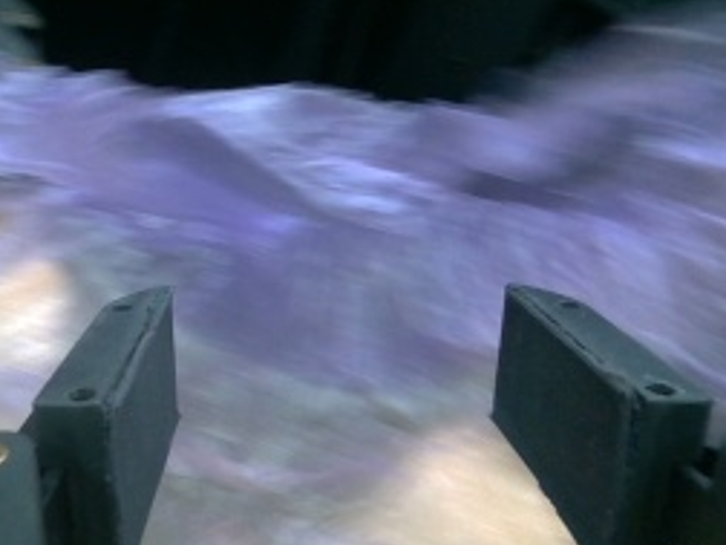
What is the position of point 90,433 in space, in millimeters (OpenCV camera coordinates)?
(-31, 18, 67)

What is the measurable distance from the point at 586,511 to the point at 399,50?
5.526 ft

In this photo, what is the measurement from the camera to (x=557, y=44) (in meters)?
2.025

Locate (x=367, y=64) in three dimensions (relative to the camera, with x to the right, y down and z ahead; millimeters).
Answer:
(6, -534, 1635)

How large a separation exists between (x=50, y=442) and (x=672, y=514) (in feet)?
0.243

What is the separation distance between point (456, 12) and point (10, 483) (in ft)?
5.558

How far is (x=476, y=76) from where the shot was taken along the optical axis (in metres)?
1.624

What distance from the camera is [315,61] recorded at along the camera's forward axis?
1.608 metres

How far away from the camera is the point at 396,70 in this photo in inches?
66.29

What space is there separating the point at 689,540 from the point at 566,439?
1.9 centimetres

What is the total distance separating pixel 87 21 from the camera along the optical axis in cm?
130.9

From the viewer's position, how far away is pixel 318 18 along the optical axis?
155.0cm

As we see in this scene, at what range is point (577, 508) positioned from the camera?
0.089 m

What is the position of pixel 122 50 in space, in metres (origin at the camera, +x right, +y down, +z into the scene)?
(-0.555, -0.513, 1.390)

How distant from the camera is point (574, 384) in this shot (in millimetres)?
90

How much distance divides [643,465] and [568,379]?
1.6 centimetres

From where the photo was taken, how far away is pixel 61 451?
67 mm
